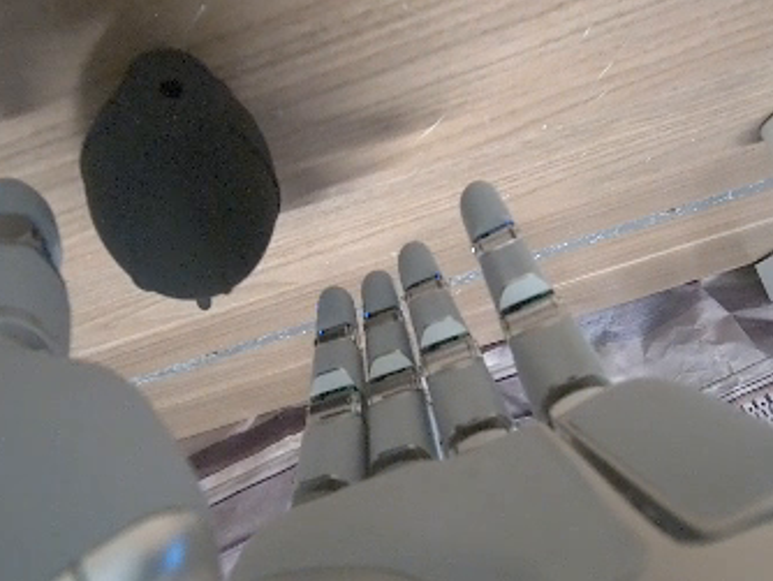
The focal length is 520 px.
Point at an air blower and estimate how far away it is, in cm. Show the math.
Location: (179, 177)
Edge pixels: (102, 242), (251, 117)
Span in the image = sqrt((251 - 102)**2 + (242 - 117)**2) = 194 px
Physical span ~ 5.0 cm
Distance = focal length * physical span / span in the image = 520 * 5.0 / 194 = 13.4 cm
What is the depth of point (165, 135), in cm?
12.2
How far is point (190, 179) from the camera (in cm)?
13.0
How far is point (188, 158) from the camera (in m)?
0.126
